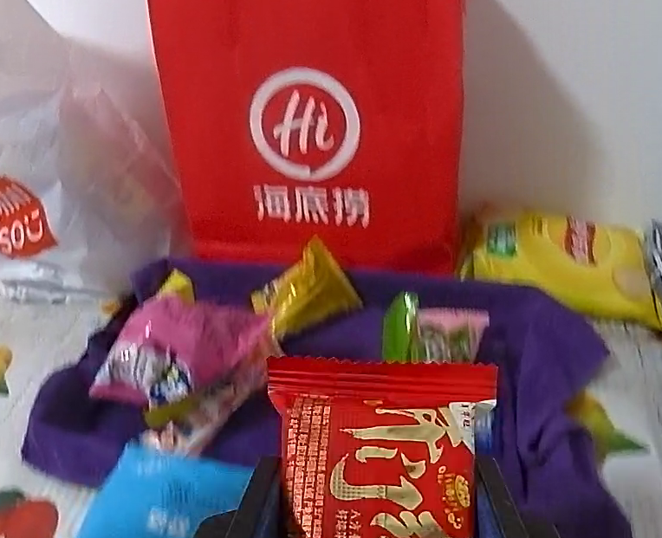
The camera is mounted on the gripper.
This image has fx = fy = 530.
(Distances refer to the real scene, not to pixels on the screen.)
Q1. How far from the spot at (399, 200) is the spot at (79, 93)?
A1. Close to 11.2 inches.

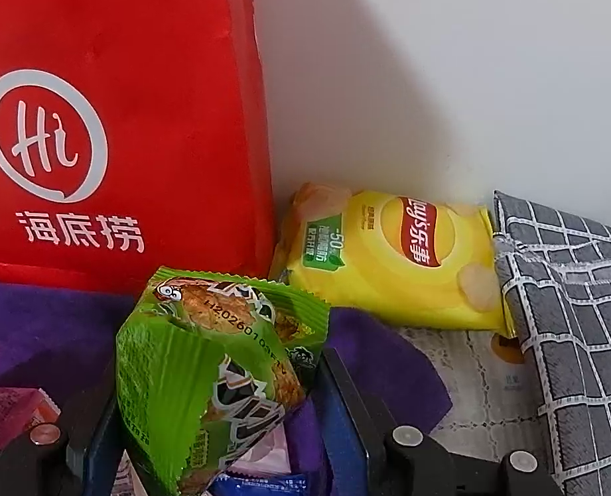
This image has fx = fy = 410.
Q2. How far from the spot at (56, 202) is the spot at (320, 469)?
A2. Close to 8.5 inches.

